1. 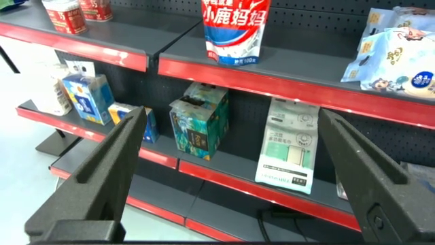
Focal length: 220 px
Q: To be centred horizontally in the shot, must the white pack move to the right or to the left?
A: left
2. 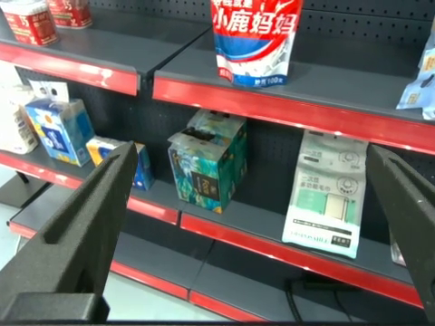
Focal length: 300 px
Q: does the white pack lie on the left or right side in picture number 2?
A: right
